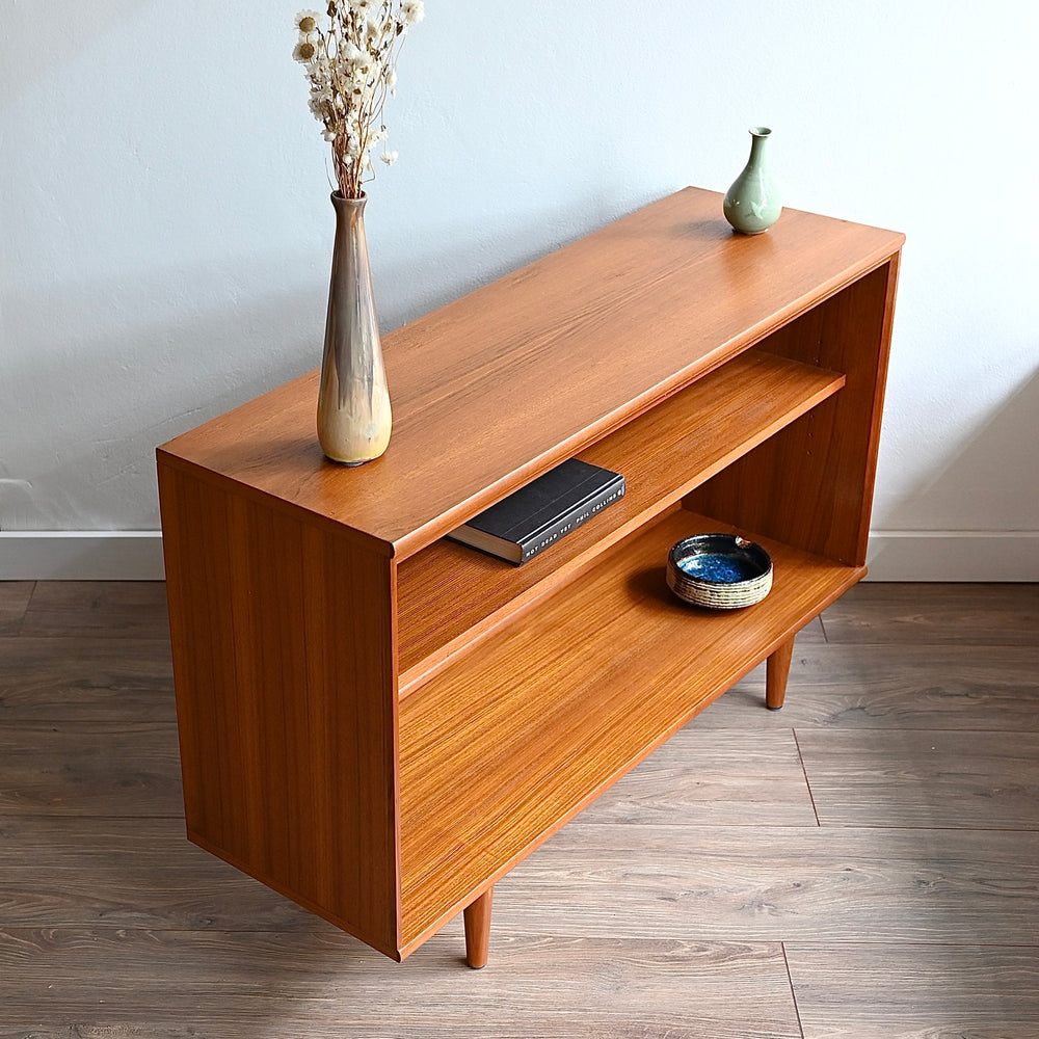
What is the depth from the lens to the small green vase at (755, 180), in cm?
213.7
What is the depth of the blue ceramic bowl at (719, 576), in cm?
235.4
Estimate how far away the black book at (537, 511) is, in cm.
179.9
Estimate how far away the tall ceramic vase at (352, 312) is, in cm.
146.2
